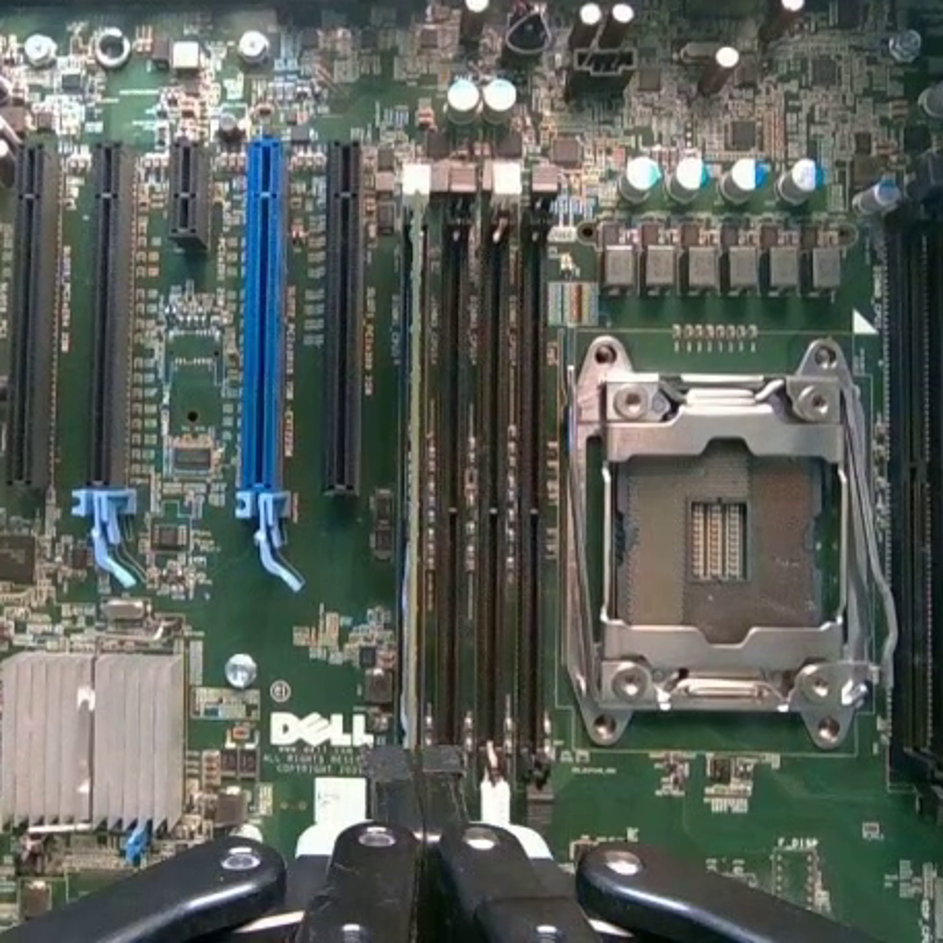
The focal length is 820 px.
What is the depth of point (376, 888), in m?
0.09
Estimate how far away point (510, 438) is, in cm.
20.8
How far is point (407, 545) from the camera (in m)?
0.21
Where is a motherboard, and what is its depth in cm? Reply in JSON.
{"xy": [345, 384], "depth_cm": 20.7}
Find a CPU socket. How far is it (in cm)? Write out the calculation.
Pixel: (712, 541)
Edge pixels: (716, 710), (722, 376)
Apparent size = √((722 − 716)² + (710 − 376)²) = 334 px
True size ≈ 8.3 cm
Distance = focal length × true size ÷ apparent size = 820 × 8.3 ÷ 334 = 20.4 cm
